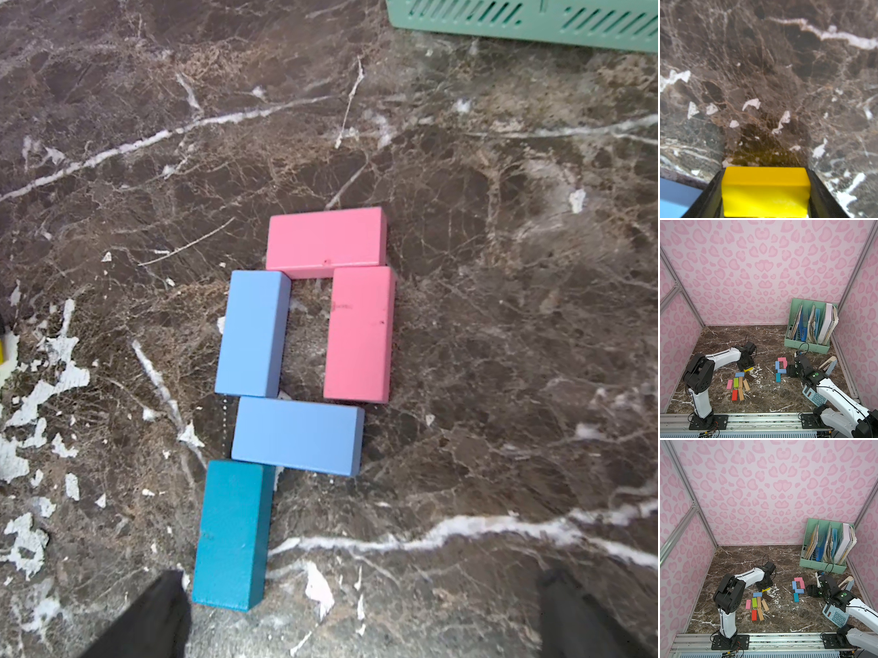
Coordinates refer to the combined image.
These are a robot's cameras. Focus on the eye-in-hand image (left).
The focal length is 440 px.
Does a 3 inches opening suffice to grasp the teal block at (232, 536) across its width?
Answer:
Yes
